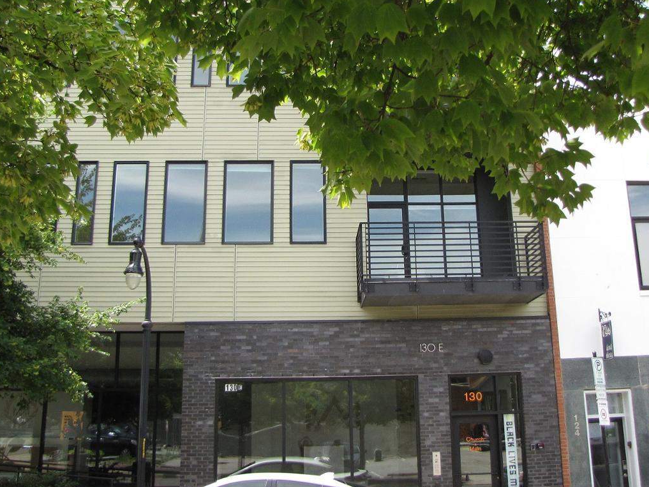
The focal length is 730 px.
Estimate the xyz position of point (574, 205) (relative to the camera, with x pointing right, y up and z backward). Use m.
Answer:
(2.66, 0.40, -7.73)

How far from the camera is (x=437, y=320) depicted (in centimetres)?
1561

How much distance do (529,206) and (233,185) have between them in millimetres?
9470

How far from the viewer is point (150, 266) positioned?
15714 millimetres

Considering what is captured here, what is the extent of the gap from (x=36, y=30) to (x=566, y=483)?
504 inches

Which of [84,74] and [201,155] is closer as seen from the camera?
[84,74]

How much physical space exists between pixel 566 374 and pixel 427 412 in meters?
3.09

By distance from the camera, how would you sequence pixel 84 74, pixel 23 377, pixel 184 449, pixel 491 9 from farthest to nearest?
pixel 184 449 > pixel 23 377 > pixel 84 74 > pixel 491 9

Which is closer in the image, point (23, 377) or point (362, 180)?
point (362, 180)

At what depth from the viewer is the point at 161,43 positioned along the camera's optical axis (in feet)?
24.6

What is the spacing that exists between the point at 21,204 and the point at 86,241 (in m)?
7.74

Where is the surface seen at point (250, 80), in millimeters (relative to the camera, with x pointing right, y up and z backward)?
(-733, 1615, -7209)

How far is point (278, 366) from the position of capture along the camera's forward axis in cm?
1529

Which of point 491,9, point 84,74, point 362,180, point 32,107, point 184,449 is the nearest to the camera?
point 491,9

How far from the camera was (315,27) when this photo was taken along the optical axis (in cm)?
514

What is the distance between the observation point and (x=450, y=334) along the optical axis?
50.9 feet

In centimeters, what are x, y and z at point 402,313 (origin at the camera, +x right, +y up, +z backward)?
(168, -149, -1561)

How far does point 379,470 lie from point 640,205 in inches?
326

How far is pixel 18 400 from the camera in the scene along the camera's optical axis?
1635 cm

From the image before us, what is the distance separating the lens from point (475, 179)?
16.7m

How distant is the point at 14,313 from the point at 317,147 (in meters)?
7.45

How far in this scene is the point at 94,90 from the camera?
8485mm

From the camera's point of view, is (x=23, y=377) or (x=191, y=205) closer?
(x=23, y=377)
